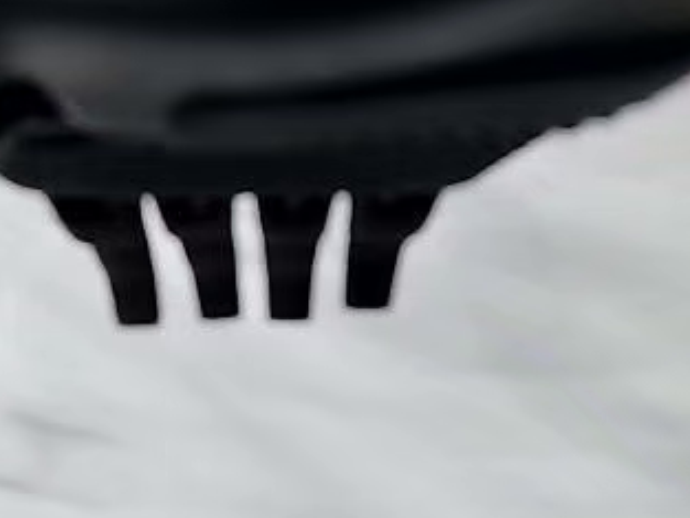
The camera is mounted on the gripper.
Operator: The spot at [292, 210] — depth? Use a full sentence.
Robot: The depth at the spot at [292, 210] is 0.111 m.
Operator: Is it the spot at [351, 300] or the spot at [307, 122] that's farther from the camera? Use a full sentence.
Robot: Comparing how far the spot at [351, 300] and the spot at [307, 122] are from the camera, the farther is the spot at [351, 300].
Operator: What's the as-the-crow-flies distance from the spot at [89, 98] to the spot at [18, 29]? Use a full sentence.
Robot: Taking depth into account, the spot at [89, 98] and the spot at [18, 29] are 0.008 m apart.
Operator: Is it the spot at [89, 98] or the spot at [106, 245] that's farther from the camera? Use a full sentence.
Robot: Of the spot at [89, 98] and the spot at [106, 245], the one farther from the camera is the spot at [106, 245].
